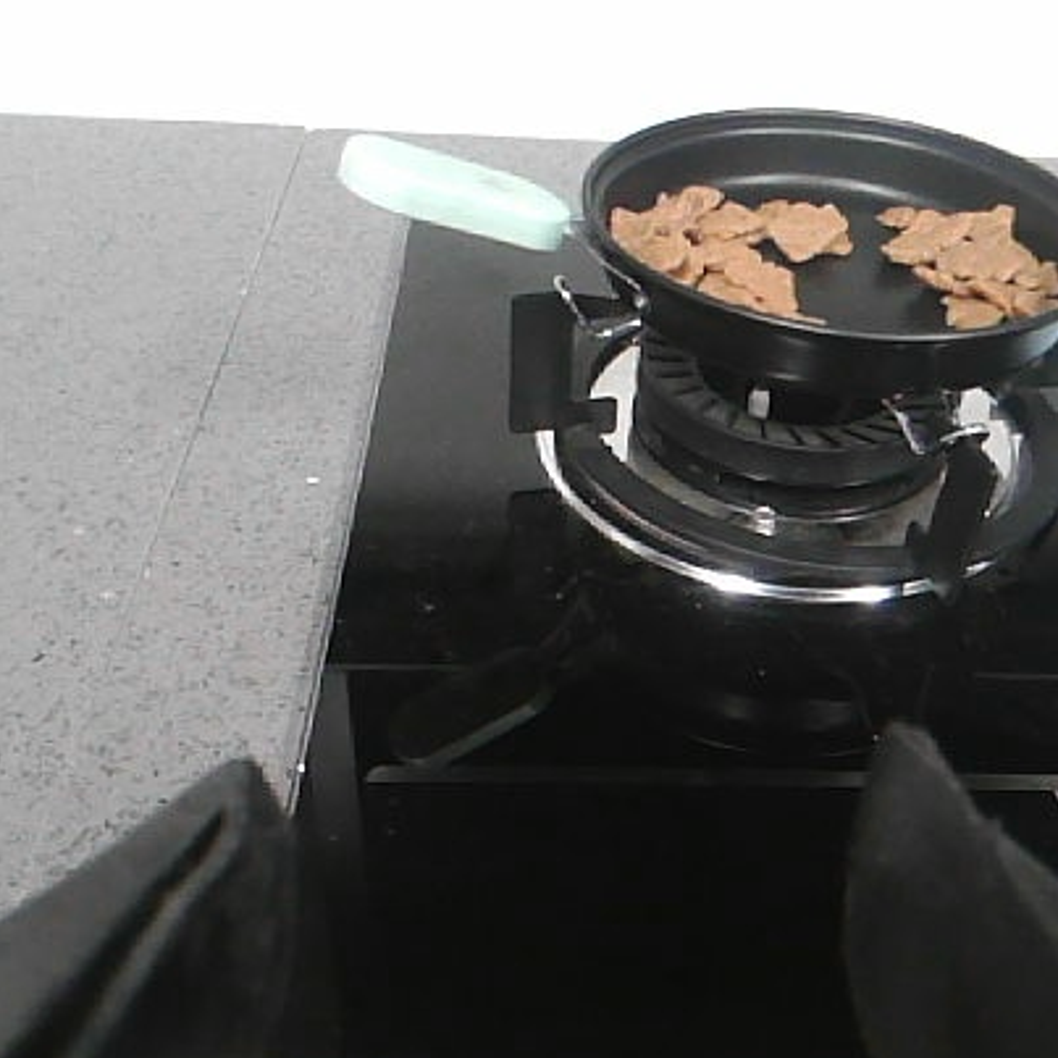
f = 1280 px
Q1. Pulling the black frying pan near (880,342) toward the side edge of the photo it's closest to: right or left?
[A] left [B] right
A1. B

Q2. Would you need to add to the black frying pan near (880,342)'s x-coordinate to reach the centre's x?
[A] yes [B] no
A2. B

